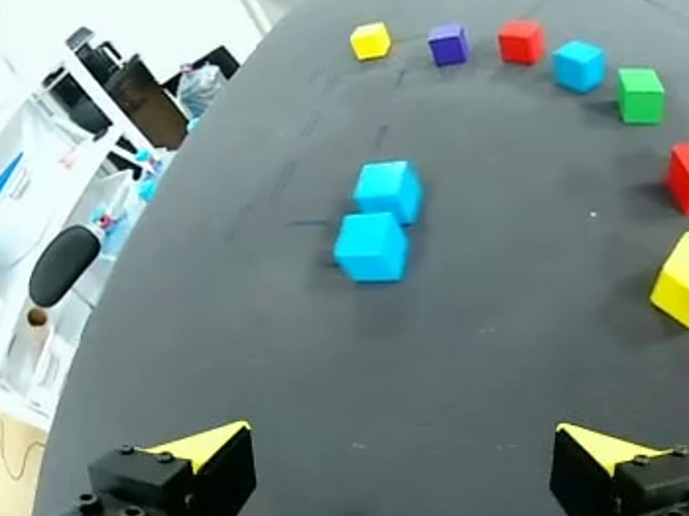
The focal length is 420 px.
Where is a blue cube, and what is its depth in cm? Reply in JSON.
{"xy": [371, 249], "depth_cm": 22.8}
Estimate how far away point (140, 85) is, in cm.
145.4
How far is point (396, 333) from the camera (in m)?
0.229
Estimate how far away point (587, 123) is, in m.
0.267
